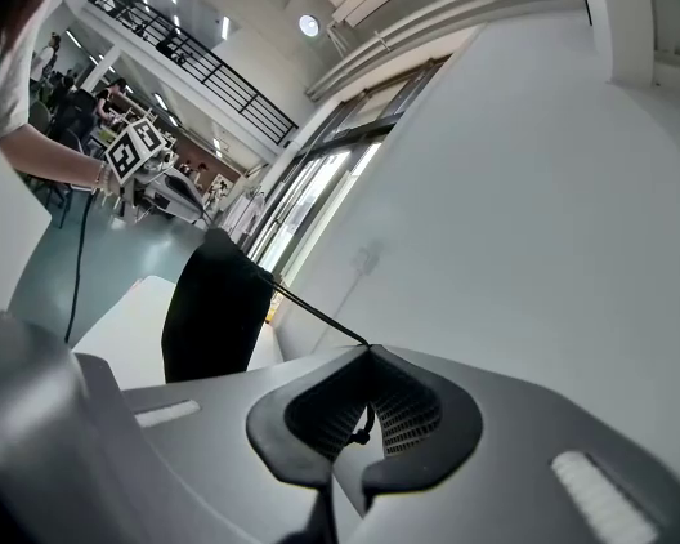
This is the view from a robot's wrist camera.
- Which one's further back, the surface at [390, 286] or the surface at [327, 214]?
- The surface at [327, 214].
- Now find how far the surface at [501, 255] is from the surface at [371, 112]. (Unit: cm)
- Approx. 341 cm.
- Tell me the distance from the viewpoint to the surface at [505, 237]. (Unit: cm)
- Approx. 39 cm.
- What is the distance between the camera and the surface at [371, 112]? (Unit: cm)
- Approx. 258 cm.
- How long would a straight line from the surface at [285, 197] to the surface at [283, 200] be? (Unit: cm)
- Approx. 7 cm.
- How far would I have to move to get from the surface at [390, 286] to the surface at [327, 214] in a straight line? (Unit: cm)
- Approx. 146 cm.
